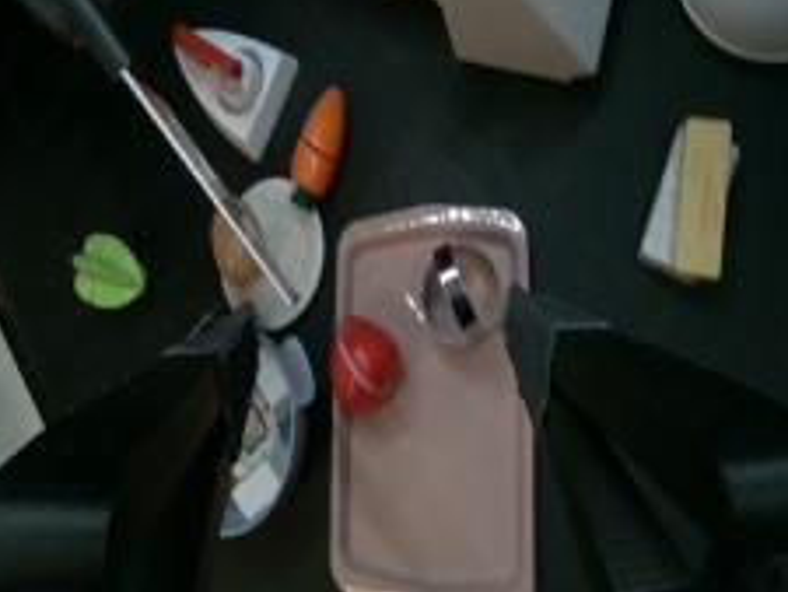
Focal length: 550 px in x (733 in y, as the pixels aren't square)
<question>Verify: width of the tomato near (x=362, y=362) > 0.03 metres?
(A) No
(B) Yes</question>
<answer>B</answer>
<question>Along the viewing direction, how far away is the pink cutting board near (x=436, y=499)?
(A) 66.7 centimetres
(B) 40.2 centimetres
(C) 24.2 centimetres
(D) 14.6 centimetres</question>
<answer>B</answer>
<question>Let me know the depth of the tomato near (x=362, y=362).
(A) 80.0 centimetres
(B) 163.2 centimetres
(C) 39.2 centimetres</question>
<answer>C</answer>
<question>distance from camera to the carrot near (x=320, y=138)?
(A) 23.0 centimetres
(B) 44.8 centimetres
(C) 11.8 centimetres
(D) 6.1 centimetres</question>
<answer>B</answer>
